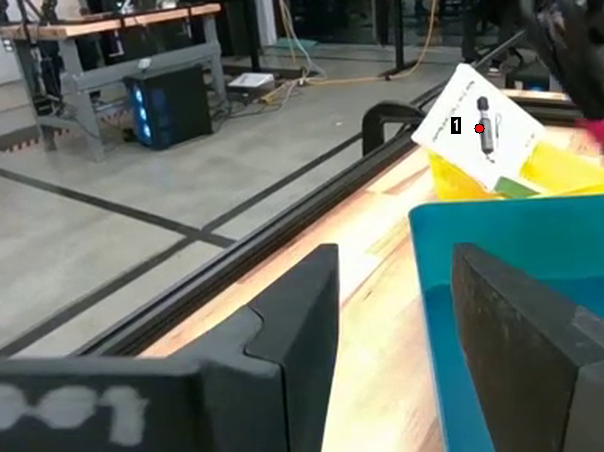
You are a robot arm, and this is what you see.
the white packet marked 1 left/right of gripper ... right
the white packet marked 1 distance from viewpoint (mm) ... 484
